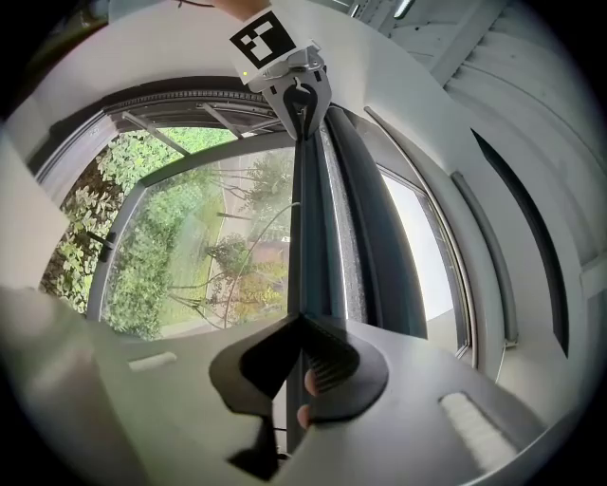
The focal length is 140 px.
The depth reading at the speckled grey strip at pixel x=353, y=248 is 14.3 cm.
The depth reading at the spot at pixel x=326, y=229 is 14.1 cm.
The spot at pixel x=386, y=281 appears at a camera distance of 12.4 cm.
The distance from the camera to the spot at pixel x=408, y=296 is 10.6 cm.
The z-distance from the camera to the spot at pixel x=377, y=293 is 12.5 cm.
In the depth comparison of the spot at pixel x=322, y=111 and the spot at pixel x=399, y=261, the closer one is the spot at pixel x=399, y=261.
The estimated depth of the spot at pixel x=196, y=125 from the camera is 31.6 cm.
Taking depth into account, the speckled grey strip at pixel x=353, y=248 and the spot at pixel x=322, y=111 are 20.7 cm apart.
